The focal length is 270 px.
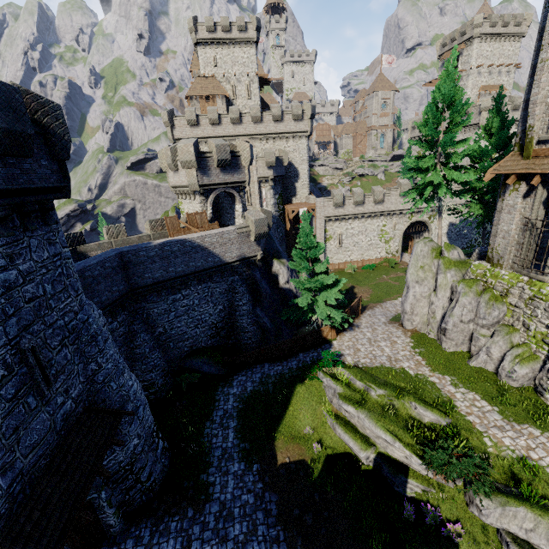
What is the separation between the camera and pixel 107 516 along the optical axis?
1142 cm

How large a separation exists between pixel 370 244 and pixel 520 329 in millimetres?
28111

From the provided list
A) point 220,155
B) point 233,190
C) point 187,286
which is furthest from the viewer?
point 233,190

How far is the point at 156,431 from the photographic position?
48.8 feet

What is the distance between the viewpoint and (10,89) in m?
7.45

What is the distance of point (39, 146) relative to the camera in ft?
29.9

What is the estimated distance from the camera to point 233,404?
18344mm

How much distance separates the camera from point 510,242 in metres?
16.2

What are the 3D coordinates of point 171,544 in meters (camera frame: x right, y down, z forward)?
(-4.34, 11.32, 11.52)

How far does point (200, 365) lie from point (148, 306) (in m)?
6.10

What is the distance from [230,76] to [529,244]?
51.4 meters

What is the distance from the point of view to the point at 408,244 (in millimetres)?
48188

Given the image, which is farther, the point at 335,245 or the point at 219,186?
the point at 335,245

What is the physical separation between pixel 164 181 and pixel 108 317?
69.4 metres

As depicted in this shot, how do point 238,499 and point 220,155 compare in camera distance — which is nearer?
point 238,499

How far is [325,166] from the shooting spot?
74375 mm

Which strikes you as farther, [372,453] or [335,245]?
[335,245]

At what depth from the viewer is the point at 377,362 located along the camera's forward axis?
701 inches

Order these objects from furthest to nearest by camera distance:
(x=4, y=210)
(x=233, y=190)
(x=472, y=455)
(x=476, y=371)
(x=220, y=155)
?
(x=233, y=190), (x=220, y=155), (x=476, y=371), (x=472, y=455), (x=4, y=210)

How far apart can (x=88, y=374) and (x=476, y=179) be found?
96.6 feet

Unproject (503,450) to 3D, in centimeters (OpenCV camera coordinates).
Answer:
(983, 758, 1180)

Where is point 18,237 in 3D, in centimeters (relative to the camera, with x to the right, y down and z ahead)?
(-783, -114, 840)

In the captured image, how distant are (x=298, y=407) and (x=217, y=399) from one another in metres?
5.73
